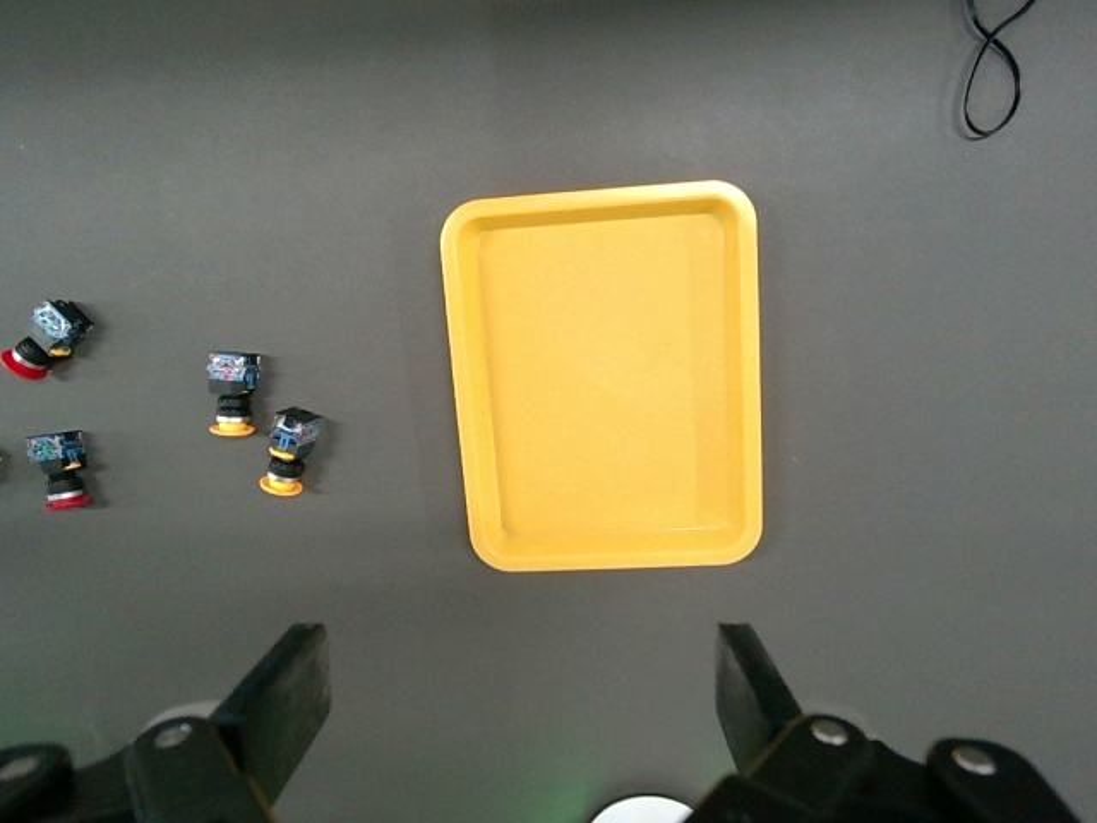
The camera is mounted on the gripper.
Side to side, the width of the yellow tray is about 26.6 cm.
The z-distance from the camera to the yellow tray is 60.1 cm.
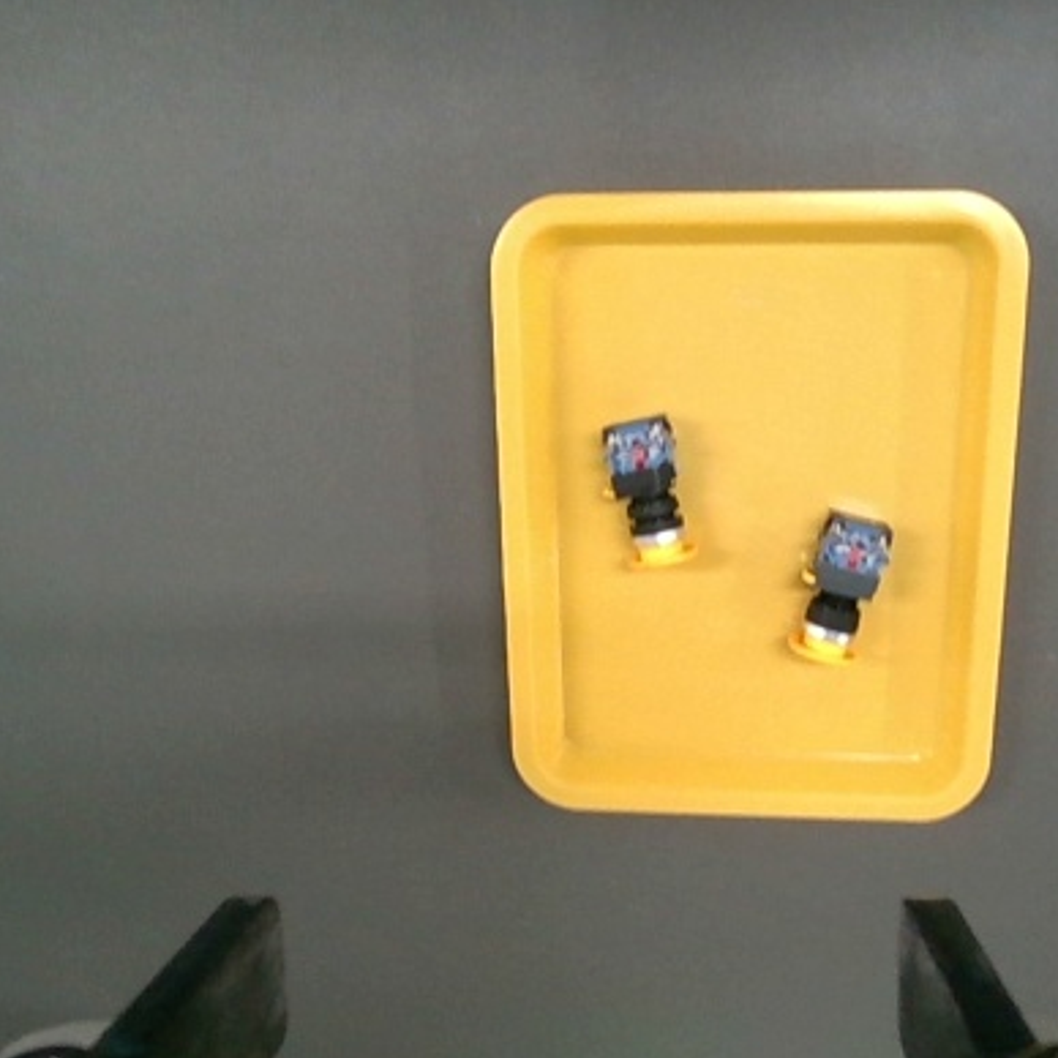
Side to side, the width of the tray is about 26.6 cm.
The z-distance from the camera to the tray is 55.2 cm.
